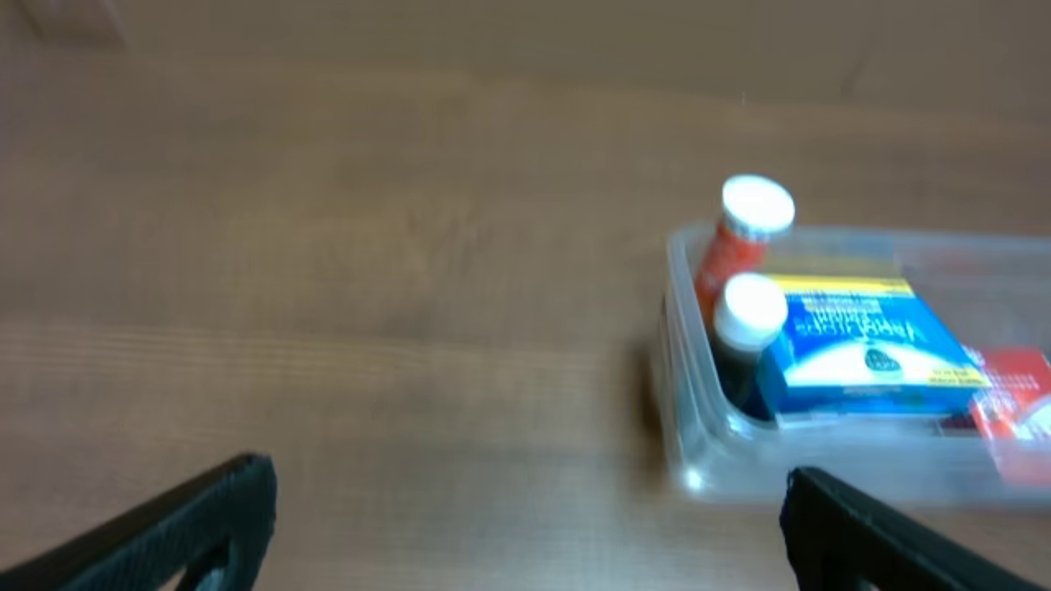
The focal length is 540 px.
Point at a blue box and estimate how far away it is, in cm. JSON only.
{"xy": [862, 335], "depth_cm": 29.0}
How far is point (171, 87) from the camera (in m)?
0.538
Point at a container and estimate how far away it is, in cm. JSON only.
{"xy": [690, 444], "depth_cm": 26.8}
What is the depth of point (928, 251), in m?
0.310
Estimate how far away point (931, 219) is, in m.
0.482
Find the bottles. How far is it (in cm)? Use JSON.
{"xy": [754, 312], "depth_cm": 24.2}
